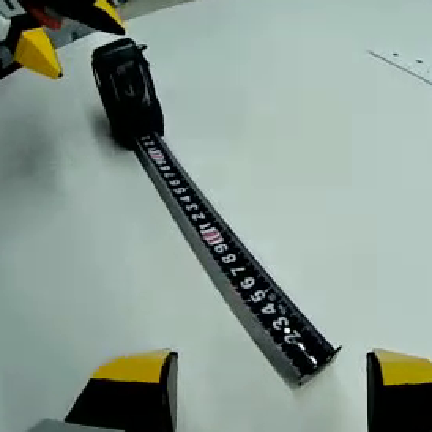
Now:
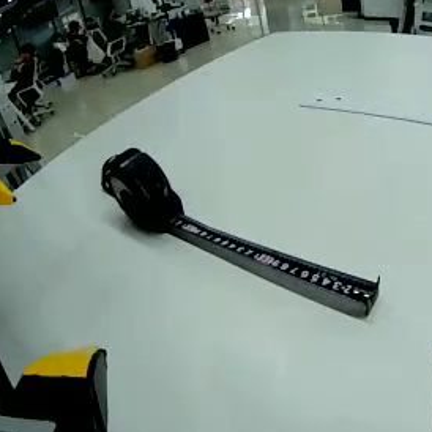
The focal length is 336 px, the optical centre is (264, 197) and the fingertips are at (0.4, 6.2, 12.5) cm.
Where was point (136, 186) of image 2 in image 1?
[109, 83]
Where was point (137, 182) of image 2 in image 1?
[111, 77]
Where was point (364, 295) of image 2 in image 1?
[310, 358]
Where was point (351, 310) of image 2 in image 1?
[284, 371]
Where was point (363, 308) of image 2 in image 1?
[298, 374]
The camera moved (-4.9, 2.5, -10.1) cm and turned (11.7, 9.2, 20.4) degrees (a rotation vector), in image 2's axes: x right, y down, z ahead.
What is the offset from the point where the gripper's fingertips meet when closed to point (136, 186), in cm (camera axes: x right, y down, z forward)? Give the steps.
Same point in image 1: (109, 83)
Lens distortion: too large to triangulate
Depth ≈ 34.0 cm
Right of the camera ≈ -13.7 cm
Down from the camera ≈ -1.1 cm
Offset = (right, down, depth) − fingertips = (-13.7, -1.1, 34.0) − (0.4, 6.2, 12.5) = (-14.1, -7.3, 21.5) cm
If I closed now, would that point be between the fingertips? no
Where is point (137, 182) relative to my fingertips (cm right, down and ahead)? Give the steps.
Same point in image 1: (111, 77)
Lens distortion: too large to triangulate
Depth ≈ 33.8 cm
Right of the camera ≈ -13.4 cm
Down from the camera ≈ -1.6 cm
Offset = (right, down, depth) − fingertips = (-13.4, -1.6, 33.8) − (0.4, 6.2, 12.5) = (-13.8, -7.8, 21.3) cm
If I closed now, would that point be between the fingertips? no
